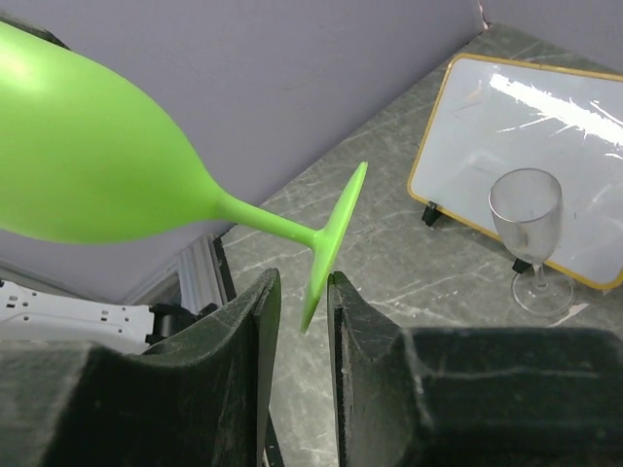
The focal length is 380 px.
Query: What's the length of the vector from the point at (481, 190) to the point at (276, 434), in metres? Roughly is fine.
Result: 0.44
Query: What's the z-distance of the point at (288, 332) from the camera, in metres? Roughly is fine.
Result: 0.62
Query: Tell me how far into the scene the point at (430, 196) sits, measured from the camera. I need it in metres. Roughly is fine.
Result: 0.57
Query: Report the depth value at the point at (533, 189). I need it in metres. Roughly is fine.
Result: 0.32
